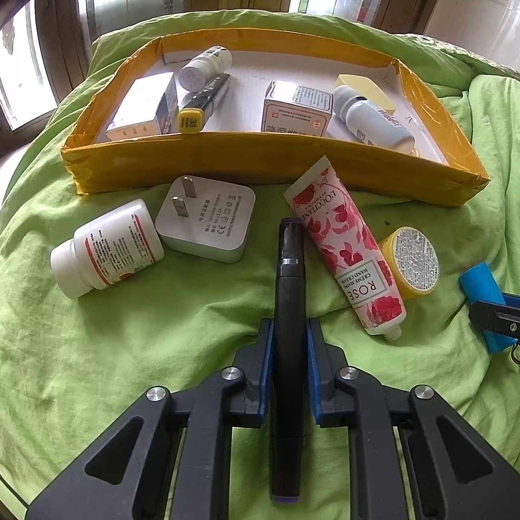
Question: To approach the yellow jar from the side away from the white charger plug, do I come in from the right or left, in the camera view?
Answer: right

Question: Which way, right or left in the camera's view, would the white charger plug move if kicked on the side turned away from the blue pack?
Answer: right

Question: For someone standing behind the camera and looking the same way, is the blue pack to their left or right?
Answer: right

Question: If my eyes are on the rose hand cream tube and I'm where the camera is, should I glance left or right to spot the white pill bottle seen at x=109, y=248?
Answer: left

